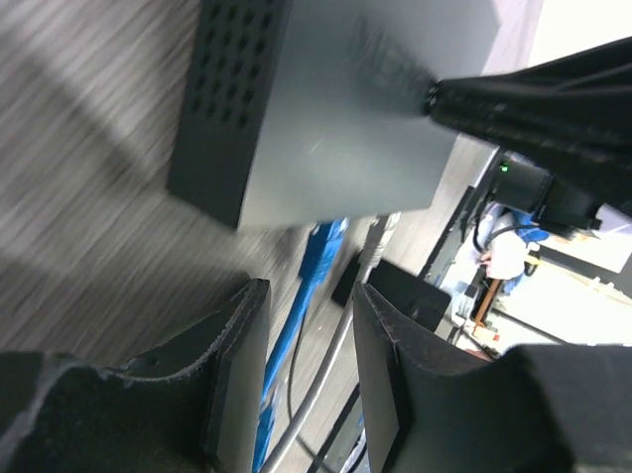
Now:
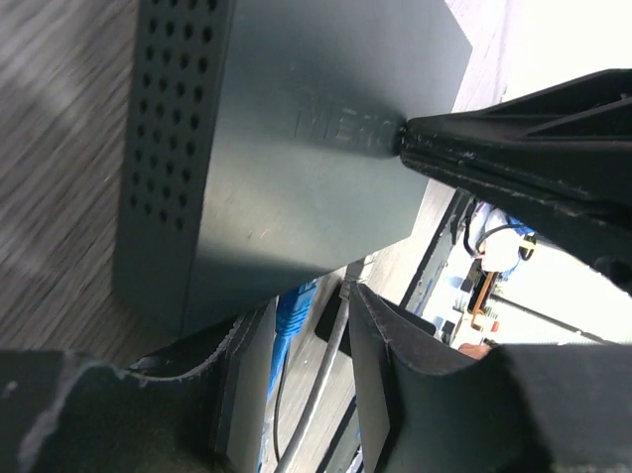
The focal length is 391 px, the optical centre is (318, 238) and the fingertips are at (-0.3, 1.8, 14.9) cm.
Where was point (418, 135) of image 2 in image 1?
[450, 91]
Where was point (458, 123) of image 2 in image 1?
[489, 83]
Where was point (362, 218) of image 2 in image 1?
[390, 170]
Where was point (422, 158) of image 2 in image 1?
[452, 113]
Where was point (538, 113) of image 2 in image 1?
[565, 77]
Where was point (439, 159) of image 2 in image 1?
[469, 114]
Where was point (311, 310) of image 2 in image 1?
[330, 273]
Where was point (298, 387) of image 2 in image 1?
[311, 353]
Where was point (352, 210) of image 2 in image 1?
[383, 158]
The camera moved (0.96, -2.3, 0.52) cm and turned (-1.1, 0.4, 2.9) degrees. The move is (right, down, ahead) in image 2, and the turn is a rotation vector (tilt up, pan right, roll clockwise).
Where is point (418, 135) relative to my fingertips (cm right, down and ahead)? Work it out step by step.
Match in image 1: (450, 91)
Lens distortion: small
Without the rotation = (450, 91) rotated by (1.1, -0.4, -2.9) degrees = (440, 76)
Parallax in y = 76 - 135 = -59 px
Pixels from centre = 76 - 238 = -162 px
Depth = (focal length * move down - pixels from centre * move ahead) / parallax = (391 * (-2.3) - (-162) * 0.52) / (-59) = (-899.3 - (-84.24)) / (-59) = -815.06 / (-59) = 13.8 cm
Right of the camera = (x - centre x) * depth / focal length = (418 - 318) * 13.8 / 391 = 3.5 cm
Down from the camera = (y - centre y) * depth / focal length = (135 - 238) * 13.8 / 391 = -3.6 cm
From the fingertips = (right, down, depth) - fingertips = (3.5, -3.6, 13.8) - (-0.3, 1.8, 14.9) = (3.8, -5.4, -1.1) cm
Between the fingers? no
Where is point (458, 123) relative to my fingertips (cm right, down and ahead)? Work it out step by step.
Match in image 1: (489, 83)
Lens distortion: small
Without the rotation = (489, 83) rotated by (1.1, -0.4, -2.9) degrees = (479, 66)
Parallax in y = 66 - 123 = -57 px
Pixels from centre = 66 - 238 = -172 px
Depth = (focal length * move down - pixels from centre * move ahead) / parallax = (391 * (-2.3) - (-172) * 0.52) / (-57) = (-899.3 - (-89.44)) / (-57) = -809.86 / (-57) = 14.2 cm
Right of the camera = (x - centre x) * depth / focal length = (458 - 318) * 14.2 / 391 = 5.1 cm
Down from the camera = (y - centre y) * depth / focal length = (123 - 238) * 14.2 / 391 = -4.2 cm
From the fingertips = (right, down, depth) - fingertips = (5.1, -4.2, 14.2) - (-0.3, 1.8, 14.9) = (5.4, -6.0, -0.7) cm
Between the fingers? no
